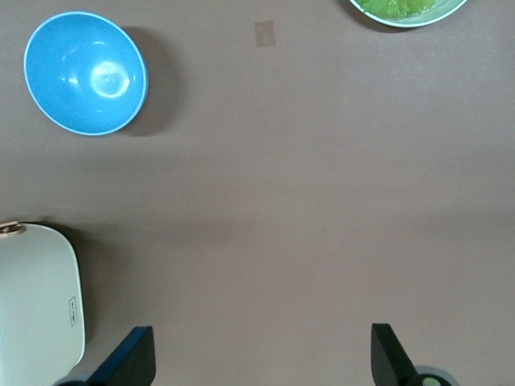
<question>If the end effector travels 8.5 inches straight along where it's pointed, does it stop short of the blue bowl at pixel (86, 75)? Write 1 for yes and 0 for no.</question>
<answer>1</answer>
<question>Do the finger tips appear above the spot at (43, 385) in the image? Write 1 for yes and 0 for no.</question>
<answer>1</answer>
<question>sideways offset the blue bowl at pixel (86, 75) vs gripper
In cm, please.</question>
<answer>24.5 to the left</answer>
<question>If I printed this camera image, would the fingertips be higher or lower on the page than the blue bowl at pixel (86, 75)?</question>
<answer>lower</answer>
